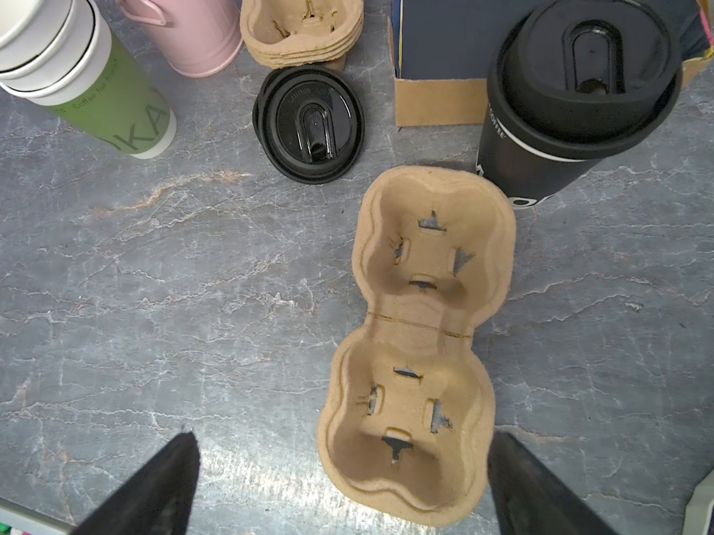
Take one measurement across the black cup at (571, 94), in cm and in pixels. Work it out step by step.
Actual size ≈ 7.8 cm
Edge pixels: (525, 17), (608, 156)
Size in pixels = √((608 - 525)² + (156 - 17)²) = 162 px
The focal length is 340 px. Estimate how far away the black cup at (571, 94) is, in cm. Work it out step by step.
Depth = focal length × actual size / size in pixels = 340 × 7.8 / 162 = 16.4 cm
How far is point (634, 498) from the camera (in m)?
0.22
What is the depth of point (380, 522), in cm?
24.2
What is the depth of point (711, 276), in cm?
24.3
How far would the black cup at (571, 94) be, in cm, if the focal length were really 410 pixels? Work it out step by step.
Depth = focal length × actual size / size in pixels = 410 × 7.8 / 162 = 19.7 cm
